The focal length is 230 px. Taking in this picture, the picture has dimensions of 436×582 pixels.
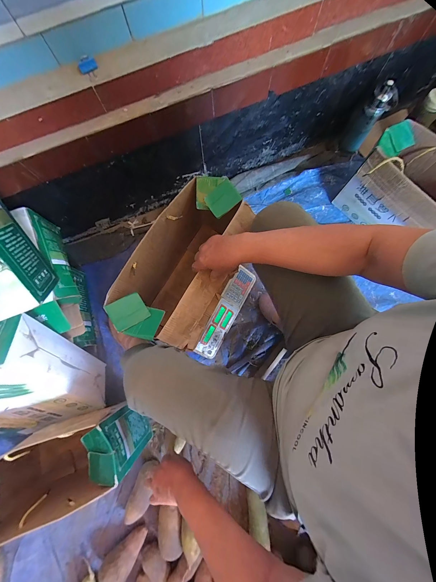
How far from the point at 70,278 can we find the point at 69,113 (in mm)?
380

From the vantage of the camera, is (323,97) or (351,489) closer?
(351,489)

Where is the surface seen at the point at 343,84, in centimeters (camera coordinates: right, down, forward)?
(36.3, -59.8, 67.0)

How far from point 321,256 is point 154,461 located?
29.82 inches

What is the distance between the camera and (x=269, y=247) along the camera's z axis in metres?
0.383

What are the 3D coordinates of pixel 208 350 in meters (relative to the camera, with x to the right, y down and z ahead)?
(-0.031, 0.191, 0.746)

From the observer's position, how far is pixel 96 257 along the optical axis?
34.05 inches

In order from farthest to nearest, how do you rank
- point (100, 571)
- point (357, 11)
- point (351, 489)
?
1. point (100, 571)
2. point (357, 11)
3. point (351, 489)

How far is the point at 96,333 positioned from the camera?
0.805 meters

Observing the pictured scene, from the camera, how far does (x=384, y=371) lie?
0.241 meters

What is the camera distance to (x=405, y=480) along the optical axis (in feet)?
0.543

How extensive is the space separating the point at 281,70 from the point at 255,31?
0.117 m

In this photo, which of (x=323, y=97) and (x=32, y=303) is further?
(x=323, y=97)

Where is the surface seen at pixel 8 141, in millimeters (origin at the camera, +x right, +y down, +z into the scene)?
(-419, -299, 463)

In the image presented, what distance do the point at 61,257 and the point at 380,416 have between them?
74.7 centimetres

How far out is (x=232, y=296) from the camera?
0.774m

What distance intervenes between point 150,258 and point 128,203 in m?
0.352

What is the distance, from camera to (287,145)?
84.0cm

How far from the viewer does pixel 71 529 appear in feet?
2.241

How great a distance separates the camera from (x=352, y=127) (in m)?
0.828

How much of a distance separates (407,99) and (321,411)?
45.32 inches

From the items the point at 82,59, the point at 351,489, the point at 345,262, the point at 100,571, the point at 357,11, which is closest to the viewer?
the point at 351,489

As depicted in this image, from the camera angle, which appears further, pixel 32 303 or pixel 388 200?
pixel 388 200
